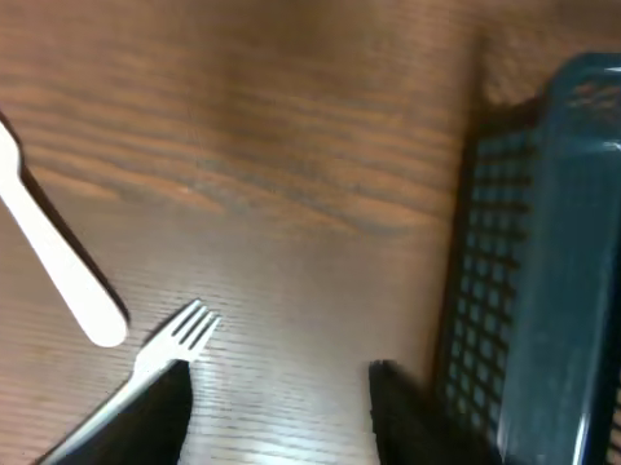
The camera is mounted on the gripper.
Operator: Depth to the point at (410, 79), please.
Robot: 24.3 cm.
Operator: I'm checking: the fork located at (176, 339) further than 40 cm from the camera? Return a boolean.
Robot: False
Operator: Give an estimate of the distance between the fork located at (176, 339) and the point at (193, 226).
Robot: 6.4 cm.
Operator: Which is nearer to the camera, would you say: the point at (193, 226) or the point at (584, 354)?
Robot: The point at (193, 226).
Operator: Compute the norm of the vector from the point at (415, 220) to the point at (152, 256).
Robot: 15.3 cm.
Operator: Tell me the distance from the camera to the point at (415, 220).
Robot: 25.1 cm.
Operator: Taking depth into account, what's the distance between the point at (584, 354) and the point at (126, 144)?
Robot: 30.4 cm.
